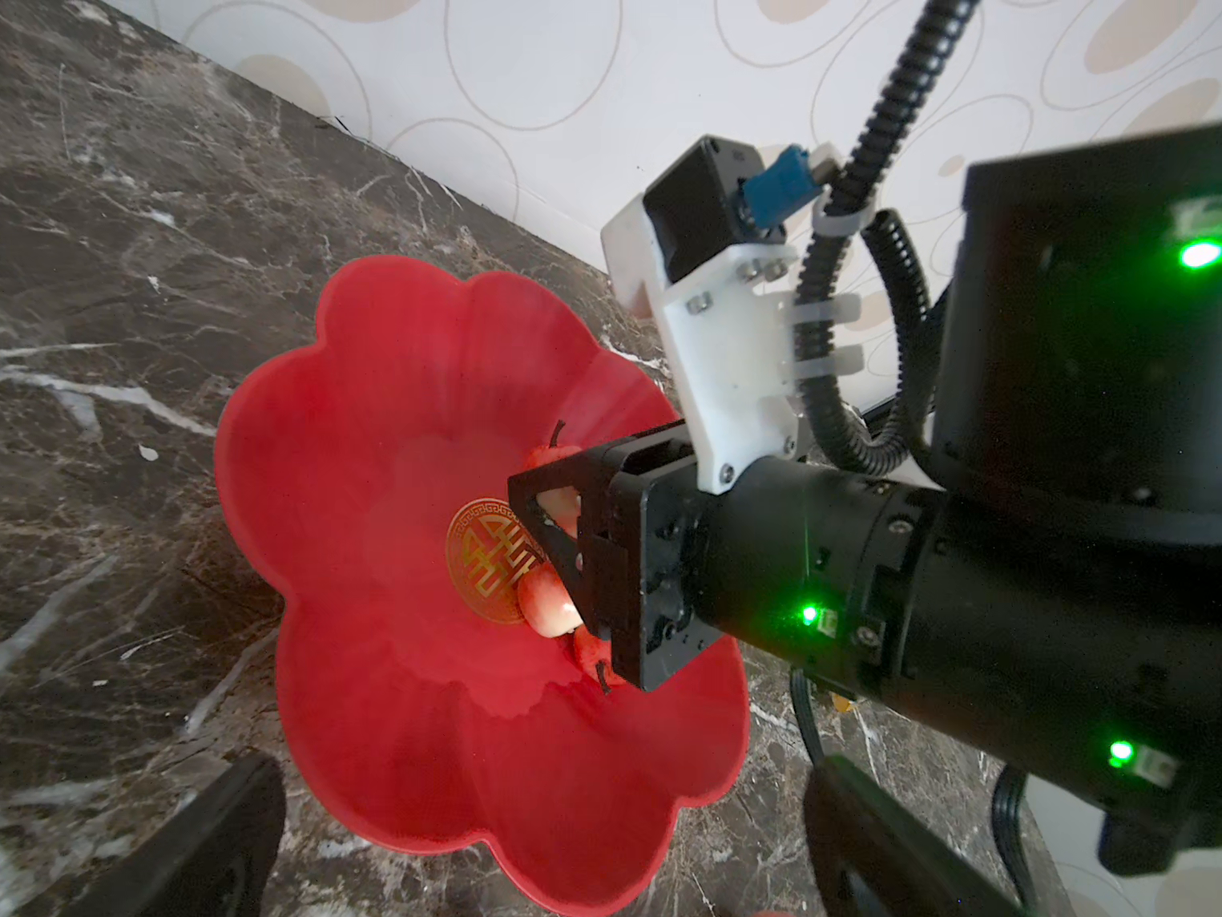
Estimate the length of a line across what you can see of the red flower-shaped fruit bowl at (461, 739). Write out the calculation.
Actual size ≈ 23.5 cm
Opposite edges: (393, 256), (571, 915)
Size in the image = √((571 - 393)² + (915 - 256)²) = 683 px
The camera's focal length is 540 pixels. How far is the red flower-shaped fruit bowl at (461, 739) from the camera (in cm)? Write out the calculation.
Depth = focal length × actual size / size in the image = 540 × 23.5 / 683 = 18.6 cm
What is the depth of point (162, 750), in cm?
16.2
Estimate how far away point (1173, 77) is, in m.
0.392
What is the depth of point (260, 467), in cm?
16.8
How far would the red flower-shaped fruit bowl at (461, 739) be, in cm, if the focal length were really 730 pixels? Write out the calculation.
Depth = focal length × actual size / size in the image = 730 × 23.5 / 683 = 25.1 cm
